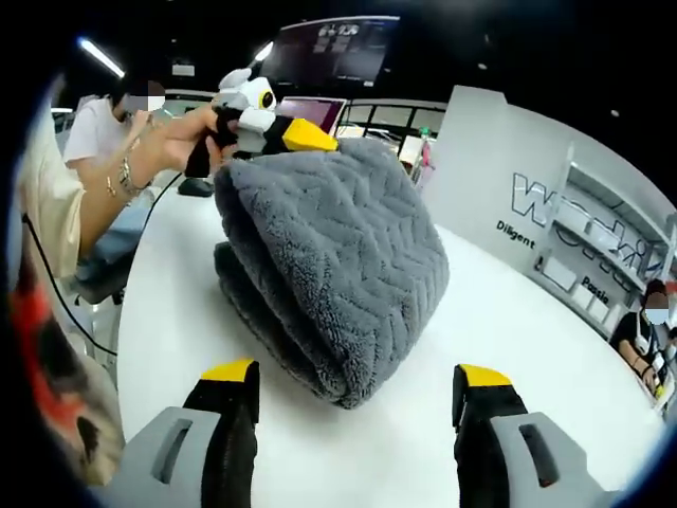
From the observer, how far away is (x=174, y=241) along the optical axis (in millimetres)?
223

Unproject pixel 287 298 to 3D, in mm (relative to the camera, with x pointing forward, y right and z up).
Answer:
(112, -33, -18)

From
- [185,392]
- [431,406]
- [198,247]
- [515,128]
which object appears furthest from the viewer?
[515,128]

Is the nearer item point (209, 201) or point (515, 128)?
point (209, 201)

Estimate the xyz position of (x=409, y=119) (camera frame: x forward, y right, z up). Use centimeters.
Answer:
(324.3, 104.0, 254.1)

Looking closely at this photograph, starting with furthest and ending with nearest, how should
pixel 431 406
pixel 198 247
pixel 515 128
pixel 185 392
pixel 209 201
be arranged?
pixel 515 128, pixel 209 201, pixel 198 247, pixel 431 406, pixel 185 392

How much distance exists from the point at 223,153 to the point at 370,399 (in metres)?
0.263

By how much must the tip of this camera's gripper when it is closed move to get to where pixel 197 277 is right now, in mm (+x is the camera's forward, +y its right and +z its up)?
(60, -167, 41)

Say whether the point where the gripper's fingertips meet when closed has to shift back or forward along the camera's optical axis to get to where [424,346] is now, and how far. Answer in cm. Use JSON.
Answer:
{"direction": "forward", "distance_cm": 7.9}

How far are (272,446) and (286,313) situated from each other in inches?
3.09

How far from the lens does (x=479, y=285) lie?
0.441m

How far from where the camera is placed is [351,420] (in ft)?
0.387

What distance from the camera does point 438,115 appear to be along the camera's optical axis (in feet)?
9.405

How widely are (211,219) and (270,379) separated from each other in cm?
30.1

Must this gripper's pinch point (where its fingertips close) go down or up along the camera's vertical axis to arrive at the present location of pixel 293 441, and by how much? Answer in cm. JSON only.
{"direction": "down", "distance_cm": 4.5}

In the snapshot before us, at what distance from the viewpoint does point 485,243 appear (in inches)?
90.31

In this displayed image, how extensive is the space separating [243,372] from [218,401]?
0.024 metres

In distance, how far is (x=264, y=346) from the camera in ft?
0.498

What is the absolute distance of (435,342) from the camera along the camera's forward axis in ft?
0.713

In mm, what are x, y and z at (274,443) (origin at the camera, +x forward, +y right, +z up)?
(89, -42, -100)

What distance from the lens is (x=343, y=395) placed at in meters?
0.101

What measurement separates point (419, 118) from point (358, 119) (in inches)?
58.11

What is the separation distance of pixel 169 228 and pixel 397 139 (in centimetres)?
406.4

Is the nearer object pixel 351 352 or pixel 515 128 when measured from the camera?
pixel 351 352

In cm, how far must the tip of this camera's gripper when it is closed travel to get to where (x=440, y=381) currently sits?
9.3

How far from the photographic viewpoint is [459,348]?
218 mm

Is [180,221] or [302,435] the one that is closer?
[302,435]
